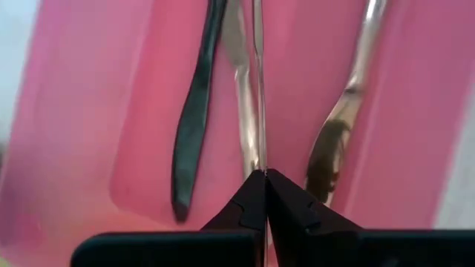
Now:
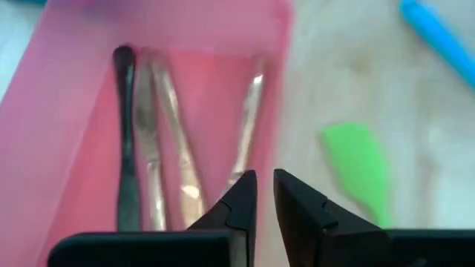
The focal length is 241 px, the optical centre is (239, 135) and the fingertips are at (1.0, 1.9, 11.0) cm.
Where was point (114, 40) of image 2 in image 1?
out of view
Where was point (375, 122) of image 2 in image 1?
out of view
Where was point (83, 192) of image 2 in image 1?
[152, 103]
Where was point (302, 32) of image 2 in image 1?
out of view
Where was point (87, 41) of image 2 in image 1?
out of view
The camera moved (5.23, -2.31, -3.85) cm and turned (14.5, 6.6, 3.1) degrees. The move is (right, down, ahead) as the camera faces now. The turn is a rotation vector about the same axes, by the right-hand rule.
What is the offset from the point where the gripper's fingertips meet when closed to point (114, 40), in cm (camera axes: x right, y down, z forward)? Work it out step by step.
Same point in image 1: out of view, so can't triangulate
Depth by eye: about 23.4 cm
Right of the camera: about -12.3 cm
Down from the camera: about -9.4 cm
Offset = (right, down, depth) - fingertips = (-12.3, -9.4, 23.4) - (1.0, 1.9, 11.0) = (-13.3, -11.3, 12.4) cm
Would closing now pinch that exact spot? no
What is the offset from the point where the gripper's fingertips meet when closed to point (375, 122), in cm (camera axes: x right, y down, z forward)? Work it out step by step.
Same point in image 1: out of view, so can't triangulate
Depth by eye: about 20.1 cm
Right of the camera = (x - centre x) * depth / focal length = (375 - 239) * 20.1 / 241 = 11.3 cm
Down from the camera = (y - centre y) * depth / focal length = (122 - 135) * 20.1 / 241 = -1.1 cm
Offset = (right, down, depth) - fingertips = (11.3, -1.1, 20.1) - (1.0, 1.9, 11.0) = (10.3, -3.0, 9.1) cm
Would closing now pinch that exact spot? no
